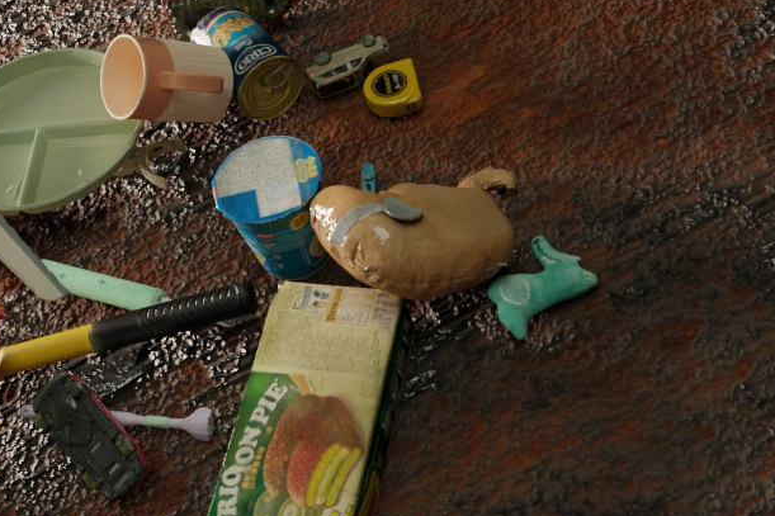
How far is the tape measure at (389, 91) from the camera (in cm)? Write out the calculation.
Edges: (364, 97), (418, 83)
True span parallel to the image plane ≈ 5.6 cm
Apparent span = sqrt((418 - 364)^2 + (97 - 83)^2) = 56 px
Focal length ≈ 1160 px
Depth = focal length * true span / apparent span = 1160 * 5.6 / 56 = 116.0 cm
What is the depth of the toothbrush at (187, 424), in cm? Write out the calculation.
Edges: (22, 416), (212, 419)
True span parallel to the image plane ≈ 16.7 cm
Apparent span = sqrt((212 - 22)^2 + (419 - 416)^2) = 190 px
Depth = focal length * true span / apparent span = 1160 * 16.7 / 190 = 102.0 cm
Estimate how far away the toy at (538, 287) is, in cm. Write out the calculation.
Edges: (499, 319), (578, 257)
True span parallel to the image plane ≈ 8.5 cm
Apparent span = sqrt((578 - 499)^2 + (319 - 257)^2) = 100 px
Depth = focal length * true span / apparent span = 1160 * 8.5 / 100 = 98.6 cm
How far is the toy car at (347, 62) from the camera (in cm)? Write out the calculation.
Edges: (308, 81), (389, 49)
True span parallel to the image plane ≈ 8.9 cm
Apparent span = sqrt((389 - 308)^2 + (81 - 49)^2) = 87 px
Depth = focal length * true span / apparent span = 1160 * 8.9 / 87 = 118.7 cm
